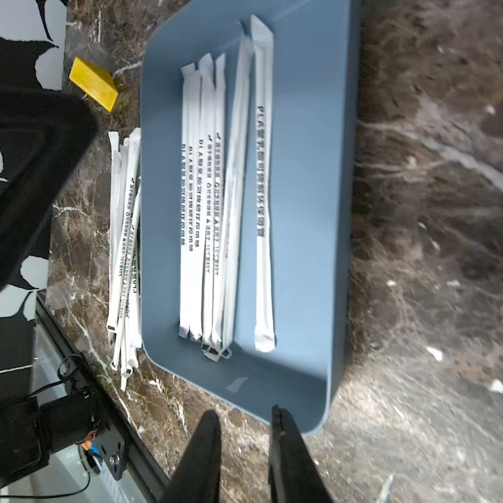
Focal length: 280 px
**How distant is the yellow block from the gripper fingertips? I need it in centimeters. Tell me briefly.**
approx 41.1 centimeters

